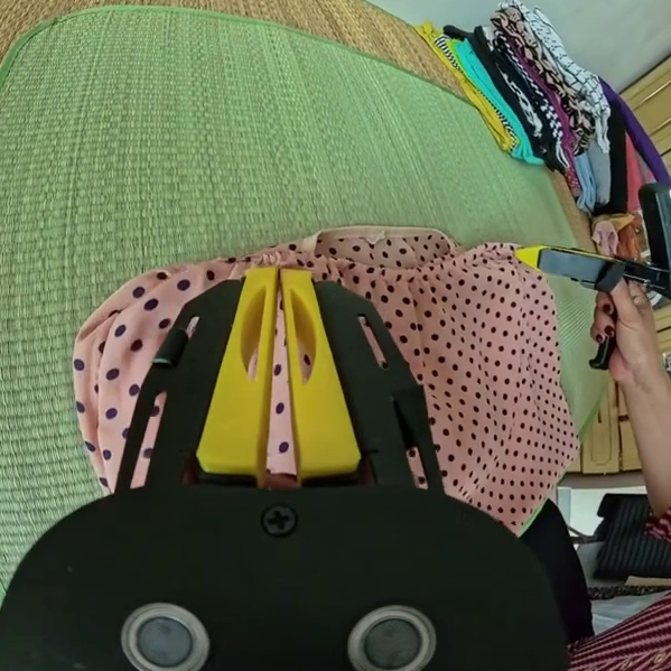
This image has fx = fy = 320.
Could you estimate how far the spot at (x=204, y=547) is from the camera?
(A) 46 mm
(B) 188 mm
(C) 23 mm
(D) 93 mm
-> (A) 46 mm
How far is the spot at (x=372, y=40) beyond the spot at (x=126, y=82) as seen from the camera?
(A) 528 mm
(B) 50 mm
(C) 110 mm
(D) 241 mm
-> (D) 241 mm
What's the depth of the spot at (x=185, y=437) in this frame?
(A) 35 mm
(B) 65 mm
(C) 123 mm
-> (B) 65 mm
